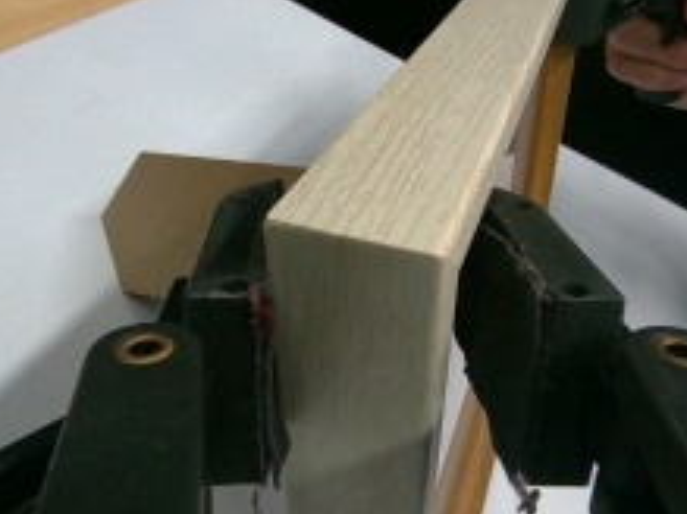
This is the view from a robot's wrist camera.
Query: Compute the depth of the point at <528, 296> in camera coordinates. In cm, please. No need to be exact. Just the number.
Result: 8
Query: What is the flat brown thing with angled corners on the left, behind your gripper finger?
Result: A brown board-like panel
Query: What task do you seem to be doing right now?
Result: You seem to be gripping, or about to grip, a pale wooden bar.
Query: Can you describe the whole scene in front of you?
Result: Your two dark gripper jaws are on either side of a pale, wood-grained bar that stretches away from you over a white surface. A flat brown piece with angled corners is on the left, and an orange-brown wooden strip is visible behind the bar. At the top right, part of a hand is holding something dark.
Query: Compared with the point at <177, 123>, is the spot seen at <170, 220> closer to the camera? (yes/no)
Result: yes
